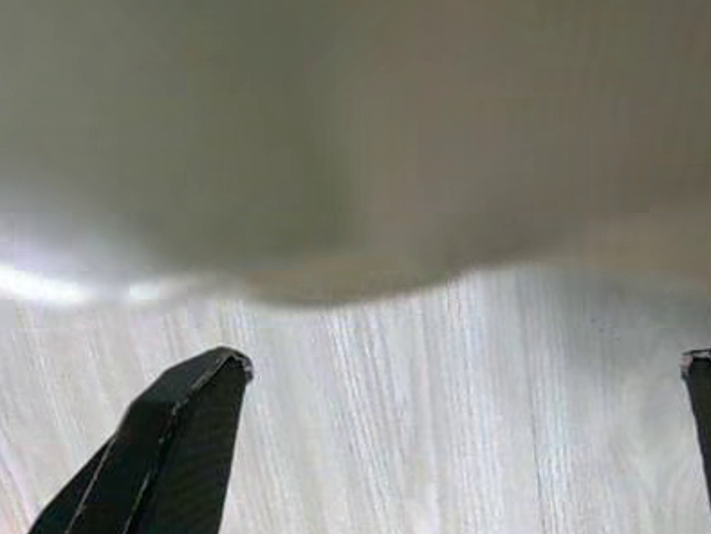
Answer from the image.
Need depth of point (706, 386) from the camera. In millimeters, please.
101 millimetres

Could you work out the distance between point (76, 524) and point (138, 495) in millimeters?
6 millimetres

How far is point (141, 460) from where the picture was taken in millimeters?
79 millimetres

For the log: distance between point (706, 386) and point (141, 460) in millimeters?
76 millimetres

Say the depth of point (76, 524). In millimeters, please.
72 millimetres

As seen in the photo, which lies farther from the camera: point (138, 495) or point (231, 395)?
point (231, 395)

